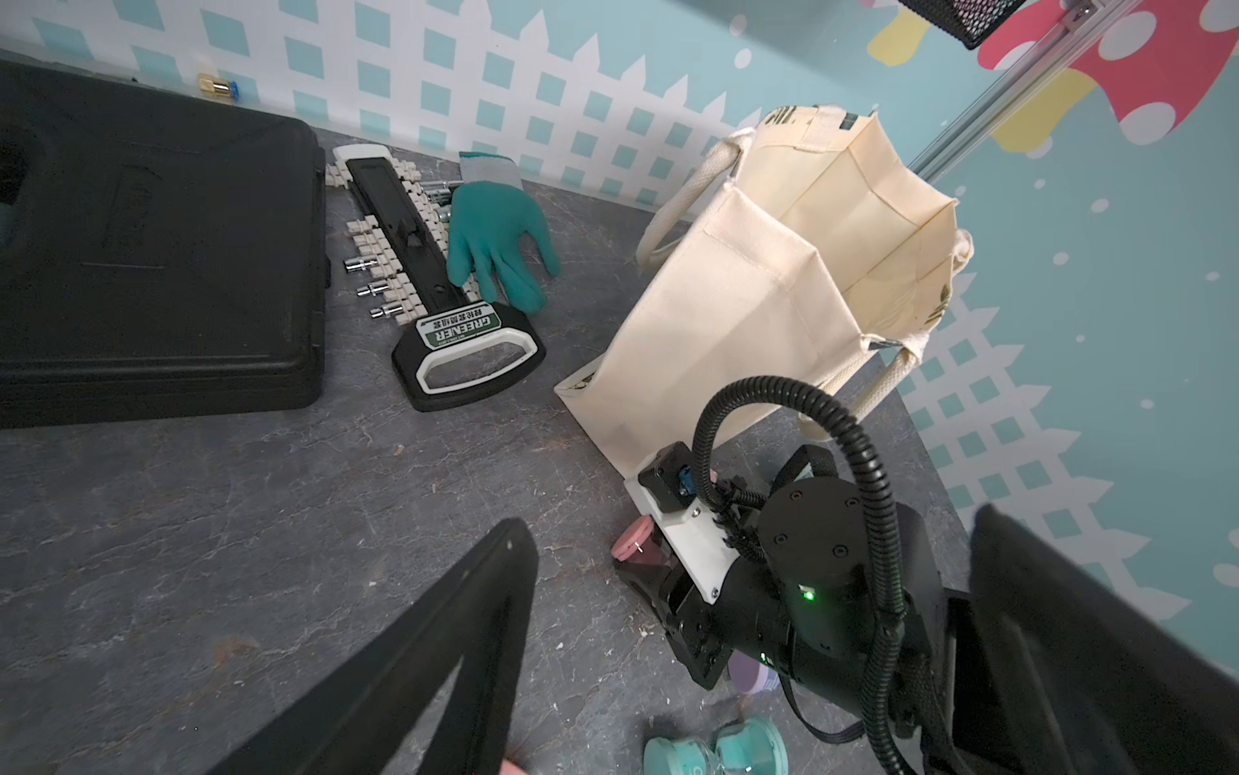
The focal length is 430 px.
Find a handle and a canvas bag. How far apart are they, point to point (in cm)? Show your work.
Handle: pixel (453, 334), depth ≈ 37.2 cm
Canvas bag: pixel (806, 276), depth ≈ 23.2 cm
Difference in the image plane ≈ 24.2 cm
Depth difference = 37.2 − 23.2 = 14.0 cm
Straight-line distance = √(difference in the image plane² + depth difference²) = √(24.2² + 14.0²) = 28.0 cm
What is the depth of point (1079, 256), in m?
0.581
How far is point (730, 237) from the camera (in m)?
0.240
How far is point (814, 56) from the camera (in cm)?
53.3
